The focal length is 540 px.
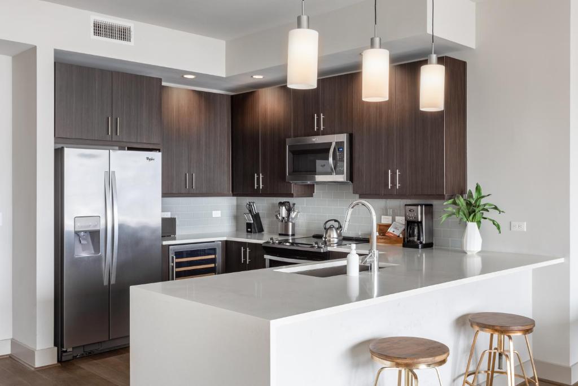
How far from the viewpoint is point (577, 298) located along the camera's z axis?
153 inches

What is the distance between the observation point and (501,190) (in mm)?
4180

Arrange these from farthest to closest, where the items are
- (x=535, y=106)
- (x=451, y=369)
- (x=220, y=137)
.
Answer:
(x=220, y=137)
(x=535, y=106)
(x=451, y=369)

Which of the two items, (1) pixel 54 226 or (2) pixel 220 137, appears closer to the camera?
(1) pixel 54 226

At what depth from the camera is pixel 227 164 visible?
5.88m

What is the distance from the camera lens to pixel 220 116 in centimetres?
582

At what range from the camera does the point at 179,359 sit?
2.50 m

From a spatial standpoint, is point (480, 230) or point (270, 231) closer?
point (480, 230)

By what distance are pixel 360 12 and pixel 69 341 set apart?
11.4ft

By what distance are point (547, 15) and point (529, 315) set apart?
2.19 meters

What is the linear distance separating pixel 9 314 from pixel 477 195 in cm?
397

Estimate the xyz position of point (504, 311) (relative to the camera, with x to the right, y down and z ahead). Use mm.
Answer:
(1493, 820, 3738)

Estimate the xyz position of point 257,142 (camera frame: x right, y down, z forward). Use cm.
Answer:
(-32, -53, 559)

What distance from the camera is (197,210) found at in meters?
6.02

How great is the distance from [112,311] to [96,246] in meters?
0.59

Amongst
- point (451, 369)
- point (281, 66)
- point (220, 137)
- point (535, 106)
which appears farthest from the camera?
point (220, 137)

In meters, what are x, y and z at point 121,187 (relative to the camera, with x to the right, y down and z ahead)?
(-1.43, -0.05, 4.63)

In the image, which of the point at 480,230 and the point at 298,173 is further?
the point at 298,173

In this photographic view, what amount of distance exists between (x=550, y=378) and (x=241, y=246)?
2.92m

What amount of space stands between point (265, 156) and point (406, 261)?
7.53 feet

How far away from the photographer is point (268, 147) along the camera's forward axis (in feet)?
18.0

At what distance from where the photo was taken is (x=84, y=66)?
478 centimetres

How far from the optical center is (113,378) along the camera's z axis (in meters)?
3.97
